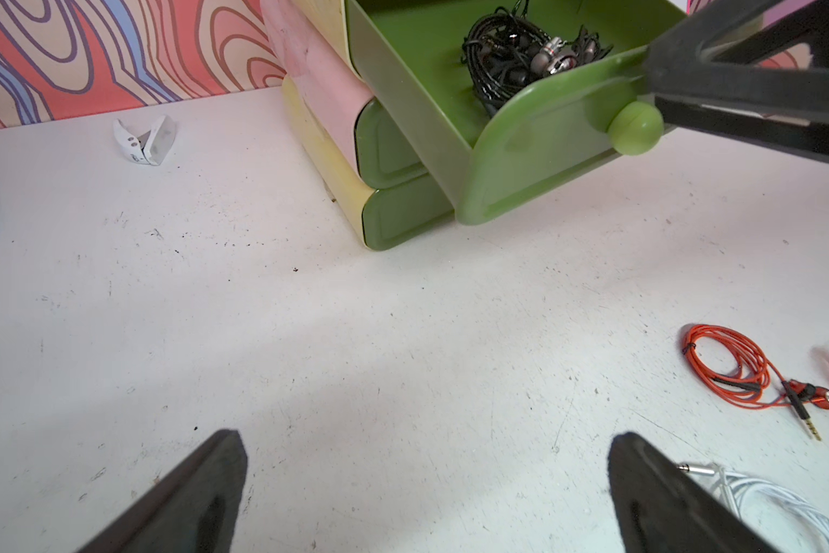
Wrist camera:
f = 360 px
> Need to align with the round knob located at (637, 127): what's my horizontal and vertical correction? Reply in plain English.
Slide 0.090m right and 0.059m up.
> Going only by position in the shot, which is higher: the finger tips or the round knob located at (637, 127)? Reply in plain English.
The round knob located at (637, 127) is higher in the shot.
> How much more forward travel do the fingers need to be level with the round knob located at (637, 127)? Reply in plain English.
0.104m from the fingertips.
